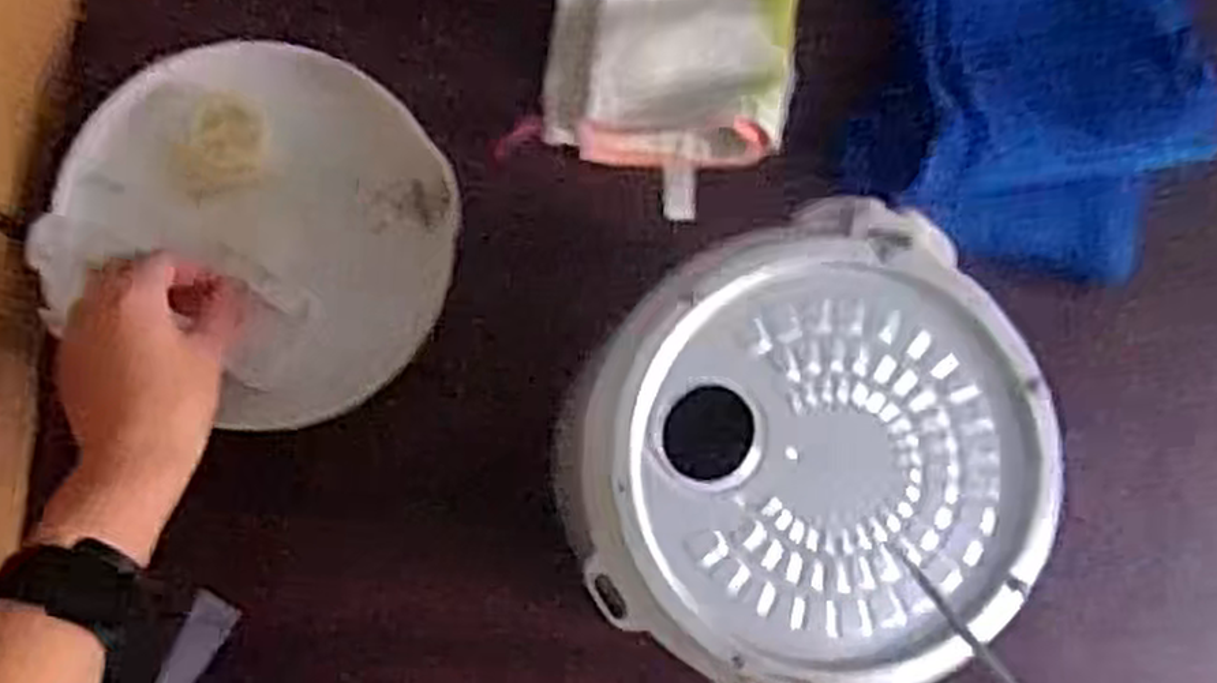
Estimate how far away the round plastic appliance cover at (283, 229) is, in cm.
57.4
